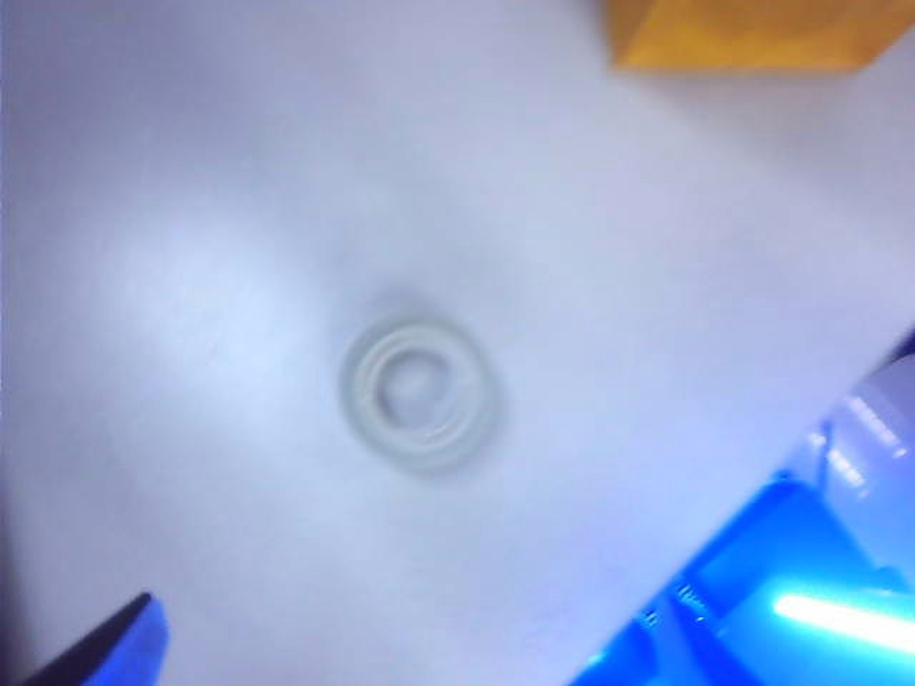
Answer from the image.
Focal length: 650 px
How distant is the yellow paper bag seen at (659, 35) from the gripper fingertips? Around 19.3 cm to the yellow paper bag seen at (659, 35).
